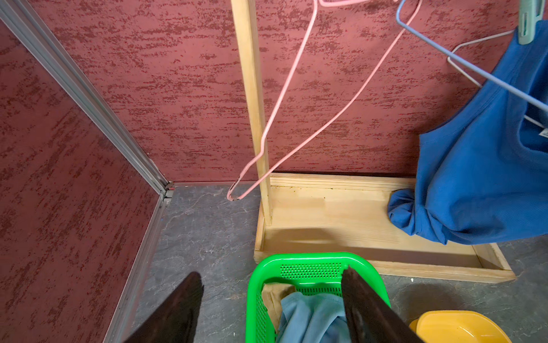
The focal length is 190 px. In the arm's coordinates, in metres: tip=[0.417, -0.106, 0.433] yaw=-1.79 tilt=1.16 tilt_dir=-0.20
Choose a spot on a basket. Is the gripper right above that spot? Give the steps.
Basket: at (312, 272)
Where the gripper would land: (278, 324)
Offset right in the picture ≈ 0.080 m
Offset up in the picture ≈ 0.088 m
Picture right, in the arm's axes = (cos(yaw), sin(yaw)) = (cos(-1.79), sin(-1.79)) = (-0.217, -0.976)
Picture up, in the arm's axes = (-sin(yaw), cos(yaw)) = (0.976, -0.217)
Move = offset right * picture right + offset up * picture up = 0.080 * (-0.217, -0.976) + 0.088 * (0.976, -0.217) = (0.069, -0.097) m
New position = tip + move = (0.417, -0.106) + (0.069, -0.097) = (0.486, -0.203) m
Distance to move = sqrt(0.069^2 + (-0.097)^2) = 0.119 m
Lined up (within 0.02 m)? 0.119 >= 0.02, so no
